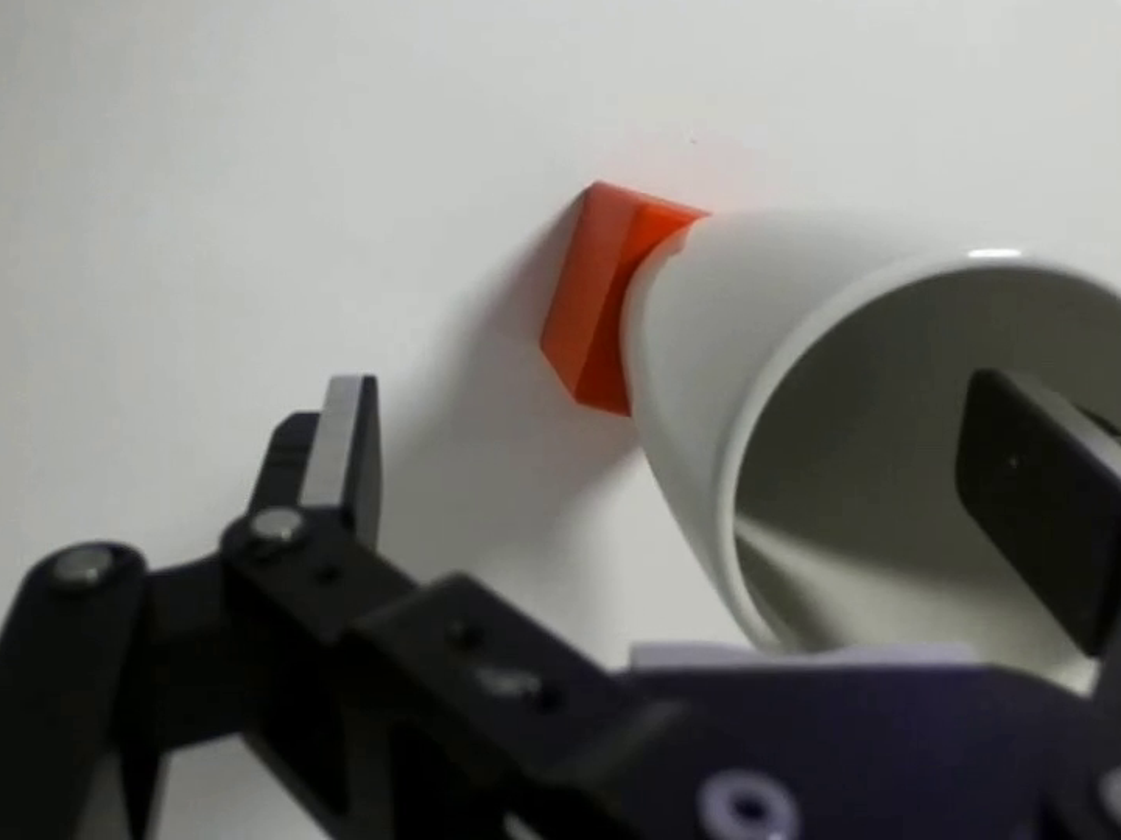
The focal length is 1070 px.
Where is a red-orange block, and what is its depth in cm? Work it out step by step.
Location: (631, 220)
Edge pixels: (580, 403), (647, 194)
Apparent size = sqrt((647 - 580)^2 + (403 - 194)^2) = 219 px
Actual size: about 5.2 cm
Depth = focal length * actual size / apparent size = 1070 * 5.2 / 219 = 25.4 cm
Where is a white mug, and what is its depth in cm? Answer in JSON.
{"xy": [811, 321], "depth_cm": 13.9}
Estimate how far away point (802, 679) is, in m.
0.09
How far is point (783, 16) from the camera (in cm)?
28.4
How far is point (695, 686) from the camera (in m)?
0.09
